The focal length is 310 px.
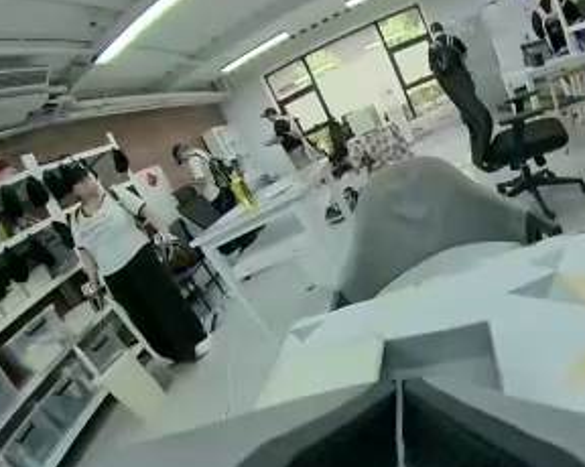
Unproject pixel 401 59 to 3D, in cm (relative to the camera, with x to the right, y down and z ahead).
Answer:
(163.8, -291.2, 443.1)

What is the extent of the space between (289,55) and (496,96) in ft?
12.431

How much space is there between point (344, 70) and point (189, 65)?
93.86 inches

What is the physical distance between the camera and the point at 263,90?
16.743 feet

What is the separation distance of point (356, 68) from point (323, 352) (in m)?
5.195

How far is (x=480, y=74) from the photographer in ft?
14.540

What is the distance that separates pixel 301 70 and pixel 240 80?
3.518 ft

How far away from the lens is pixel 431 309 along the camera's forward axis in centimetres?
42.3

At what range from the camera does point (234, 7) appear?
11.669 feet

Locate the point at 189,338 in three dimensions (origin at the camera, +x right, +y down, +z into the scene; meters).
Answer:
(-0.779, 0.760, 2.292)

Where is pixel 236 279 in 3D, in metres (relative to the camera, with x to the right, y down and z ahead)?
(-0.279, 0.224, 1.569)

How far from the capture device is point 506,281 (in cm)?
36.9

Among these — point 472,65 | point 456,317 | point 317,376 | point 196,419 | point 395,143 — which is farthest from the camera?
point 472,65

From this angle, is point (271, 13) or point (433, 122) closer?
point (271, 13)

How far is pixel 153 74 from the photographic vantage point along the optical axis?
4.281m

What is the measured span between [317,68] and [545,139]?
13.984ft

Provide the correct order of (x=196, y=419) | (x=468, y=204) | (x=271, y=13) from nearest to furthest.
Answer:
1. (x=468, y=204)
2. (x=196, y=419)
3. (x=271, y=13)

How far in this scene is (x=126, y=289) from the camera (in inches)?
79.98

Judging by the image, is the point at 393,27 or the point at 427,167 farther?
the point at 393,27

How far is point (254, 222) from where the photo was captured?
53.74 inches

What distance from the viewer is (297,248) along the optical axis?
1.446 meters

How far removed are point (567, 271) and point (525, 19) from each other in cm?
654.7
